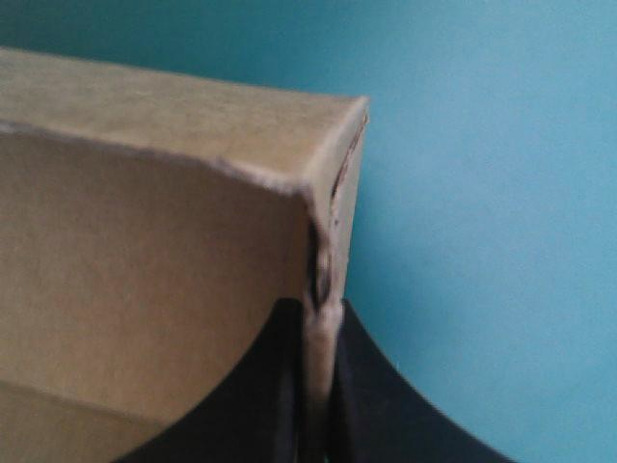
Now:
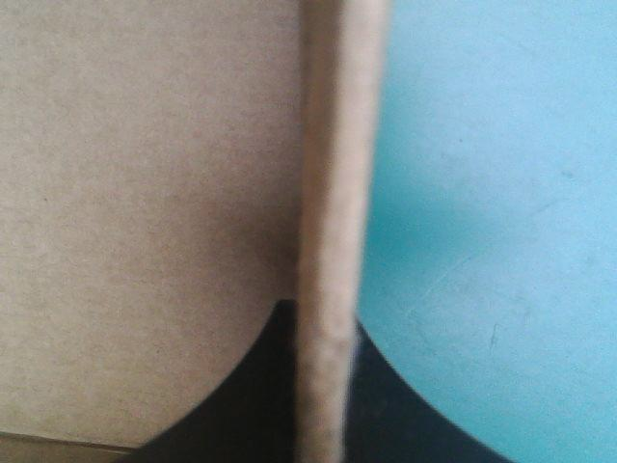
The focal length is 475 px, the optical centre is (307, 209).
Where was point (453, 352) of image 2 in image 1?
hidden
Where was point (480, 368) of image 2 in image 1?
hidden
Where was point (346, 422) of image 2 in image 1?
on the gripper
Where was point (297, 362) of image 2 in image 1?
on the gripper
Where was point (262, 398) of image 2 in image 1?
on the gripper
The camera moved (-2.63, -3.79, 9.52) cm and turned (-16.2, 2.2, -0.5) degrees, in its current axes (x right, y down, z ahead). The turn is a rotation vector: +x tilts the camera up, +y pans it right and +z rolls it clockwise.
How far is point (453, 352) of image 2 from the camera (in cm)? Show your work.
Match in image 1: hidden, so can't triangulate
Depth by eye ≈ 15.6 cm
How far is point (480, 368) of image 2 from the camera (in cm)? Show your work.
Match in image 1: hidden, so can't triangulate
Depth by eye ≈ 15.6 cm
